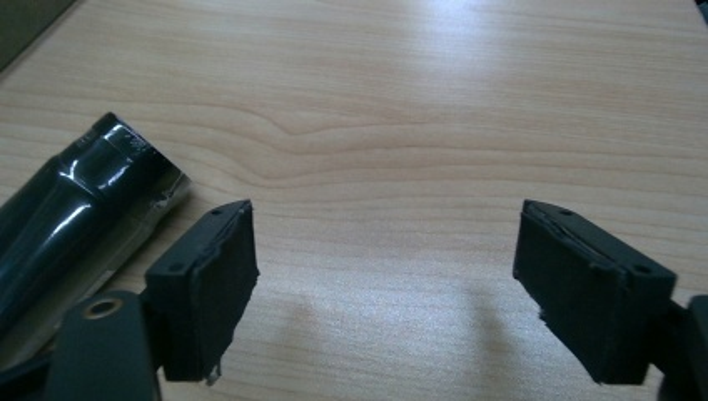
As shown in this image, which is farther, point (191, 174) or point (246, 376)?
point (191, 174)

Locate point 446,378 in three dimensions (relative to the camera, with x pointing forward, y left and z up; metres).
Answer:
(0.109, -0.028, -0.054)

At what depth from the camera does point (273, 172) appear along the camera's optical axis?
0.15 metres

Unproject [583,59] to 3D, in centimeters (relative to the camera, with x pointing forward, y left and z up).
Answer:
(17.5, -11.2, 6.9)

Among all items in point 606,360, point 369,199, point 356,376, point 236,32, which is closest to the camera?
point 606,360

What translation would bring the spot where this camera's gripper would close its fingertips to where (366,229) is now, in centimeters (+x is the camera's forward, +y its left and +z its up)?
(2.4, 0.4, -0.5)

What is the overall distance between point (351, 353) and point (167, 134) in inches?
5.06

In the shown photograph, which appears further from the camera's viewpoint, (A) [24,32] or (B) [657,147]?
(A) [24,32]

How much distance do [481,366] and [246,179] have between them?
11.1 centimetres

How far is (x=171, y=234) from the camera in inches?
5.54

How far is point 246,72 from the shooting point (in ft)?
0.61

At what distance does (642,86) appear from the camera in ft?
0.54

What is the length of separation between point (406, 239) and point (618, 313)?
0.07 m

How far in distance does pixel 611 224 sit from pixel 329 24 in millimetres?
169

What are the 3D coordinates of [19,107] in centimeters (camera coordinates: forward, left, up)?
(18.7, 17.3, 4.8)

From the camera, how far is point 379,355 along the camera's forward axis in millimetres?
113

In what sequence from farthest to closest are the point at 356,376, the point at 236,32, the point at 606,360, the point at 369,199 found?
the point at 236,32 > the point at 369,199 > the point at 356,376 > the point at 606,360

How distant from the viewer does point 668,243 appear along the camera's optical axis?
125 millimetres

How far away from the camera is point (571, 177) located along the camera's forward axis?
142mm

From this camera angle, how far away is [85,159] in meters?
0.12

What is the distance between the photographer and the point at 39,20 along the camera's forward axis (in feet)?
0.72

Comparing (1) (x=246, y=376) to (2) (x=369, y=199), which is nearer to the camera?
(1) (x=246, y=376)

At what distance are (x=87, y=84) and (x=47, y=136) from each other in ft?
0.12

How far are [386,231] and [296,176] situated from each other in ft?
0.15

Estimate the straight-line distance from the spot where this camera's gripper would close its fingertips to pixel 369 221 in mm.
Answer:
26

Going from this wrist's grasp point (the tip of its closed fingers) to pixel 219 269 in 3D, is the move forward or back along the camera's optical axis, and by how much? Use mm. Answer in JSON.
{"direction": "back", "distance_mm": 39}

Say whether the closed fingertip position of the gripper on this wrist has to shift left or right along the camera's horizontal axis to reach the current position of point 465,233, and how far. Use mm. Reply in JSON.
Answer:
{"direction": "right", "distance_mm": 32}
